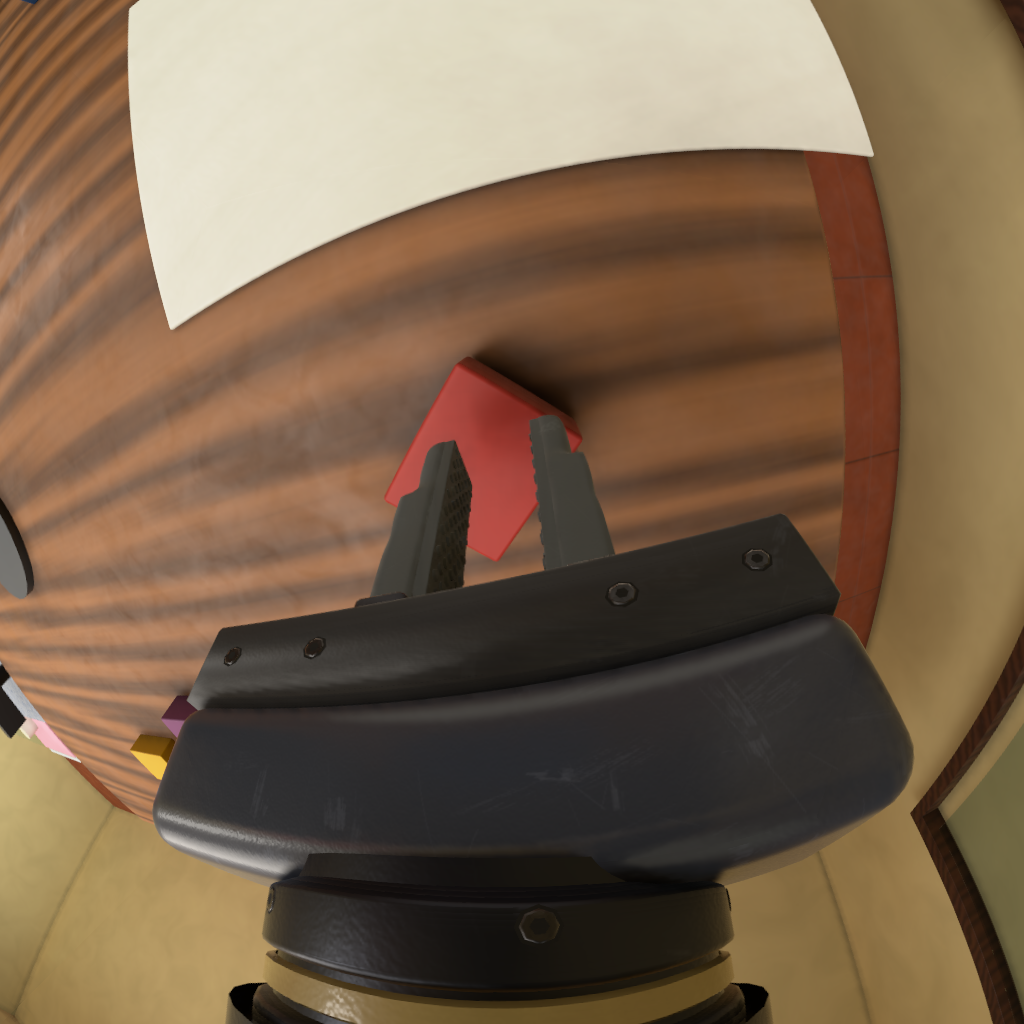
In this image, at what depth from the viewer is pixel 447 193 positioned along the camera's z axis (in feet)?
0.53

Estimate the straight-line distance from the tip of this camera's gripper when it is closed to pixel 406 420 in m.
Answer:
0.08

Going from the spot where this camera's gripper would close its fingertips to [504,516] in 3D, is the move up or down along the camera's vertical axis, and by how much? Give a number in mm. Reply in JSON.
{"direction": "down", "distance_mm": 22}

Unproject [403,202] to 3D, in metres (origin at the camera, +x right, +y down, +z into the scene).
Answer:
(-0.048, -0.137, 0.163)

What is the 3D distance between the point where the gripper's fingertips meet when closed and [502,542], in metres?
0.06

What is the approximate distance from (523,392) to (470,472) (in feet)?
0.14

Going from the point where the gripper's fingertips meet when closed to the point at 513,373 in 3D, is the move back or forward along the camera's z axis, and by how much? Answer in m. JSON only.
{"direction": "forward", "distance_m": 0.046}

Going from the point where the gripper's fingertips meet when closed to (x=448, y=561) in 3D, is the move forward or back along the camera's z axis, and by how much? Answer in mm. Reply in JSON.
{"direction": "back", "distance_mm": 44}

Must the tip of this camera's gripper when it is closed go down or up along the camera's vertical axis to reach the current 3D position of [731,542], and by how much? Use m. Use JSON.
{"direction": "down", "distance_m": 0.025}

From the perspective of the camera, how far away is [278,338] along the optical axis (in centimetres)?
19.4

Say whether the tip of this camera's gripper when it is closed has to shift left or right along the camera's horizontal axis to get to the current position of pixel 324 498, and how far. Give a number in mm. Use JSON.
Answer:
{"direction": "left", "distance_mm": 97}

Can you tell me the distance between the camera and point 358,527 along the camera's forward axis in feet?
0.78

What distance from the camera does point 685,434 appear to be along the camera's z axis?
0.21 meters

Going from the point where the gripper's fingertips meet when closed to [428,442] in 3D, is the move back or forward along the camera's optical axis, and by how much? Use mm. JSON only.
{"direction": "forward", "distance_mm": 28}

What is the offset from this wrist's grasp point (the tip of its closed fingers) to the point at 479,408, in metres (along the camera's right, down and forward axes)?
(-0.009, -0.021, 0.021)

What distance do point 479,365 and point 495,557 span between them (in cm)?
8.6

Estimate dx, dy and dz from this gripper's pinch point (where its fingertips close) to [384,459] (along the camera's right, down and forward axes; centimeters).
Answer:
(-6.0, -0.6, 6.5)

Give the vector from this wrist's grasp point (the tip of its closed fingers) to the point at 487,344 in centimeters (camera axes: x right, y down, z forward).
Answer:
(-0.7, -5.6, 4.0)

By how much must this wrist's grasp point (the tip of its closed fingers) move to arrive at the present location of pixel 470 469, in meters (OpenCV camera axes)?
(-0.013, 0.002, 0.032)

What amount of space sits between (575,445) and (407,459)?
0.230ft
